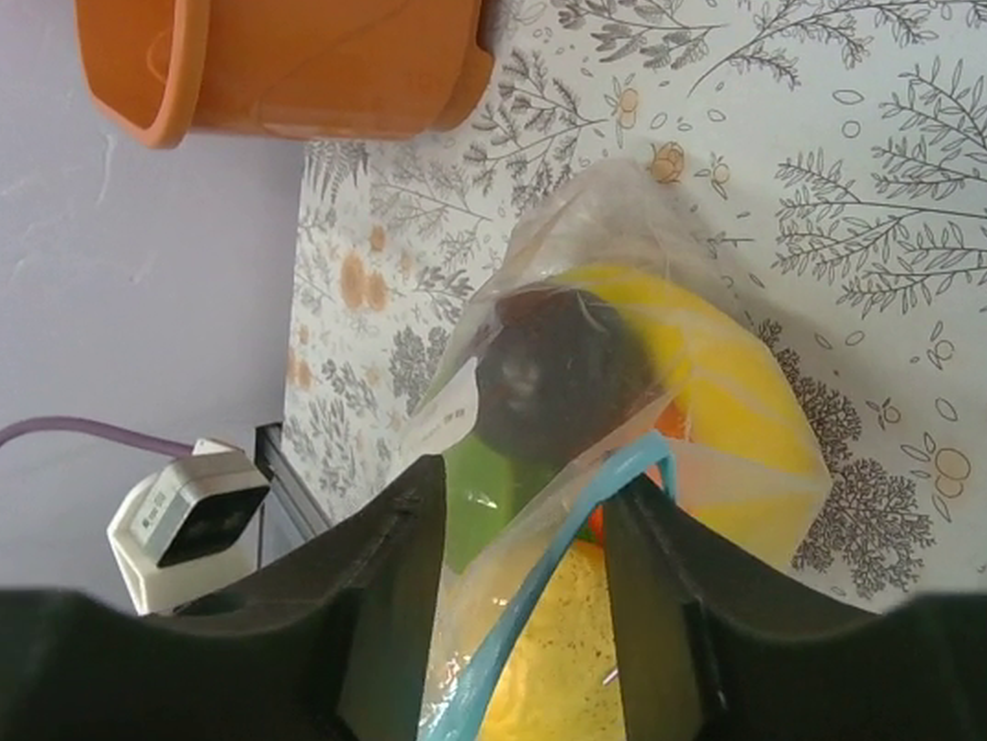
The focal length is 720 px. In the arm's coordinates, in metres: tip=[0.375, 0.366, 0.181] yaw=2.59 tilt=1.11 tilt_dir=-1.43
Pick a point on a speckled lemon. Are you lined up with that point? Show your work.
Speckled lemon: pixel (552, 714)
Where the gripper would land if lowered vertically: (896, 401)
Gap right in the picture ≈ -0.040 m
Gap up in the picture ≈ -0.089 m
Picture right, in the arm's axes = (cos(yaw), sin(yaw)) = (cos(2.59), sin(2.59)) = (-0.852, 0.524)
Picture up, in the arm's axes = (-sin(yaw), cos(yaw)) = (-0.524, -0.852)
Move = gap right * picture right + gap up * picture up = -0.040 * (-0.852, 0.524) + (-0.089) * (-0.524, -0.852) = (0.081, 0.055) m
Goal = tip + move = (0.375, 0.366) + (0.081, 0.055) = (0.456, 0.421) m
Length of the move = sqrt(0.081^2 + 0.055^2) = 0.098 m
Lined up (within 0.02 m)? 0.098 >= 0.02, so no
